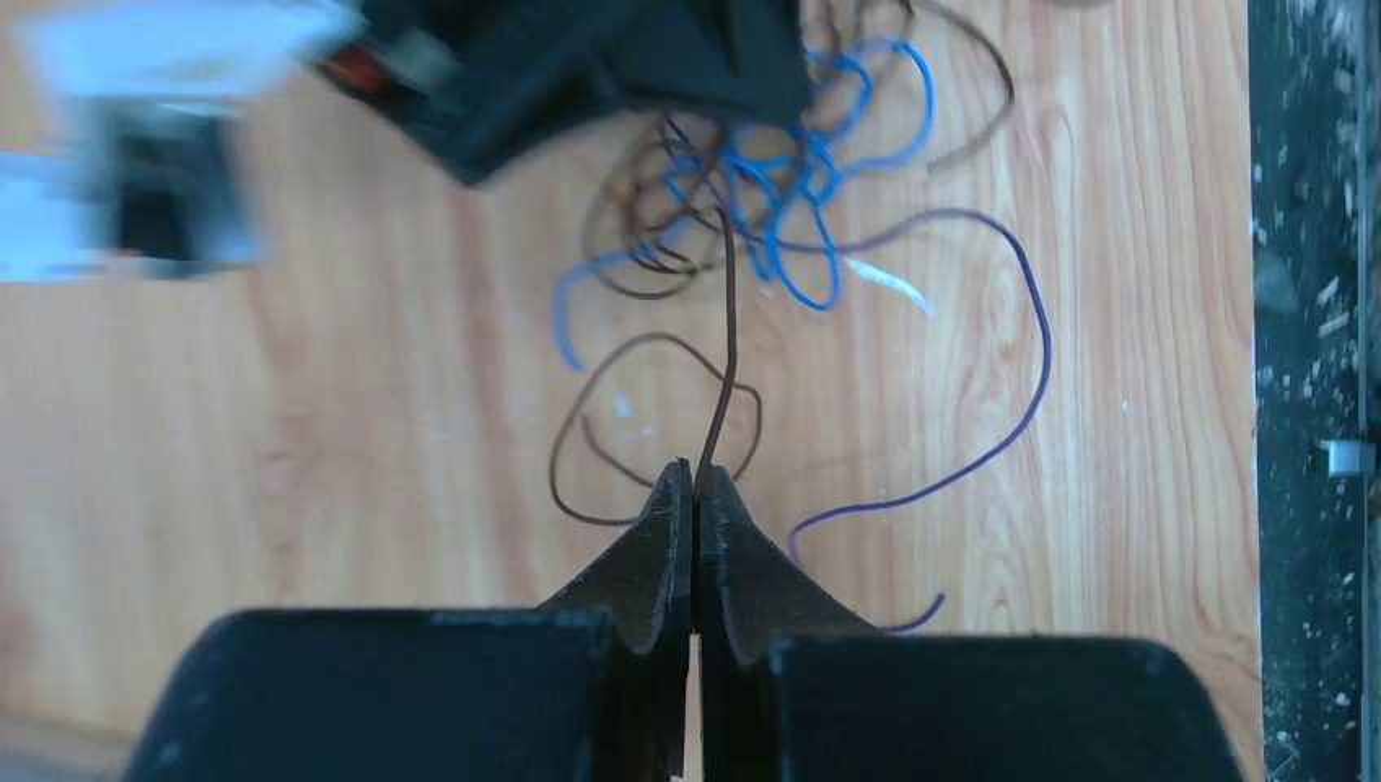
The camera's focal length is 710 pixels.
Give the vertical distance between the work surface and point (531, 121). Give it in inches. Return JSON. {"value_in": 4.3}
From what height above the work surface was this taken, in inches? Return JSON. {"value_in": 9.9}
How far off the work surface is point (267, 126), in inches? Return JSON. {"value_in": 0.0}
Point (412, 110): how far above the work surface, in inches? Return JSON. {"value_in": 5.0}
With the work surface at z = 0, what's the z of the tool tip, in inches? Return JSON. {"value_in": 4.3}
